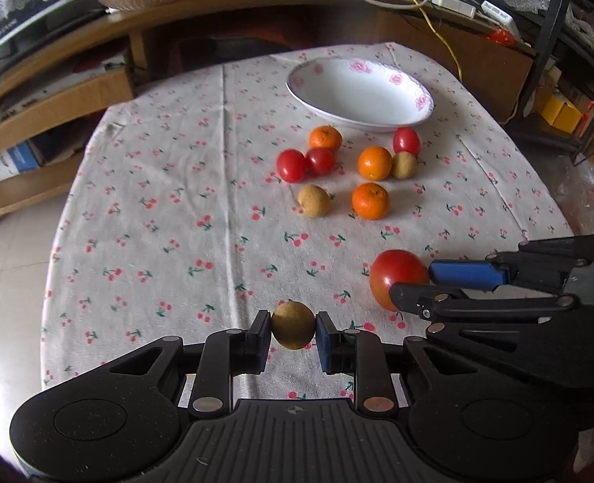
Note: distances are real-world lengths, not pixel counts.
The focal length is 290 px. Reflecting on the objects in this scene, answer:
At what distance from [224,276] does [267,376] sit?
0.081m

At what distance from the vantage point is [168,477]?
3.5 centimetres

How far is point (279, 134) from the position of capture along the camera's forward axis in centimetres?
30.7

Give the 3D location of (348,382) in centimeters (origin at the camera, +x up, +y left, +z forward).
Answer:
(-9.4, -3.5, 17.6)

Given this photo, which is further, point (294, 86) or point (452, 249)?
point (294, 86)

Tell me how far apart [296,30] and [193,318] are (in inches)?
20.25

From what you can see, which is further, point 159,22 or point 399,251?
point 159,22

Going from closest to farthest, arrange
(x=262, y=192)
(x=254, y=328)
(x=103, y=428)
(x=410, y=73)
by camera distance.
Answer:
(x=103, y=428) < (x=254, y=328) < (x=262, y=192) < (x=410, y=73)

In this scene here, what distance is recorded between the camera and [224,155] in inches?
11.23

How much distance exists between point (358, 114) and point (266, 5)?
254 millimetres

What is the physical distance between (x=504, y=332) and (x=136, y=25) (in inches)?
19.96

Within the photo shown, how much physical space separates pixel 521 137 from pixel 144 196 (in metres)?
1.028

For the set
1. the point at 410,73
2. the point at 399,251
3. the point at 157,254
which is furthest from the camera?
the point at 410,73

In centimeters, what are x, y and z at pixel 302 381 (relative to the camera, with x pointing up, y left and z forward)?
(-9.2, -0.4, 17.6)

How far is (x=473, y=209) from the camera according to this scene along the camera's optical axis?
0.844 ft

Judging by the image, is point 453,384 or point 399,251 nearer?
point 453,384

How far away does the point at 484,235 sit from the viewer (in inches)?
9.54

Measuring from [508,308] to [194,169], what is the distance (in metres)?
0.281

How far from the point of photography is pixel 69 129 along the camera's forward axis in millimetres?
539

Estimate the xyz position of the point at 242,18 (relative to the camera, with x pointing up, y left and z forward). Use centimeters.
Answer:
(43.1, 10.3, 42.9)

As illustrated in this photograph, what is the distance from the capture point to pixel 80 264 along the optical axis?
20.9cm

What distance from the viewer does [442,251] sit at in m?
0.233

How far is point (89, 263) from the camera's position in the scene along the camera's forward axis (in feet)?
0.688
